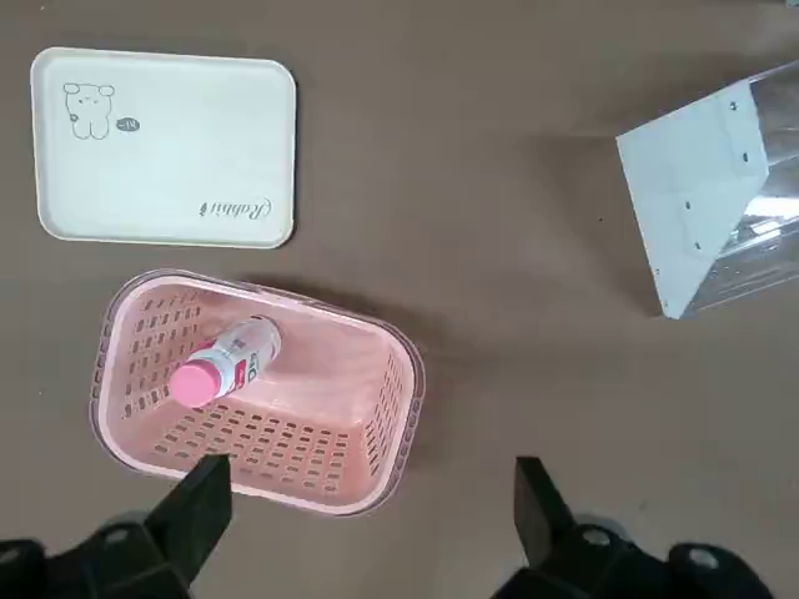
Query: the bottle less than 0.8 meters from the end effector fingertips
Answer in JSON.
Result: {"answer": true}
